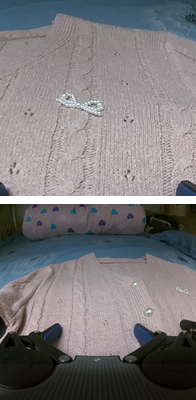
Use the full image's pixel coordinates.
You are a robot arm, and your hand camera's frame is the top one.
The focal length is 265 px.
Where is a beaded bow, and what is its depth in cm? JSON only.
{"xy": [81, 104], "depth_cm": 19.8}
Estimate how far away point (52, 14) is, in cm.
36.6
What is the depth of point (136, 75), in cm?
22.7
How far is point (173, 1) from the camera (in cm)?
44.1
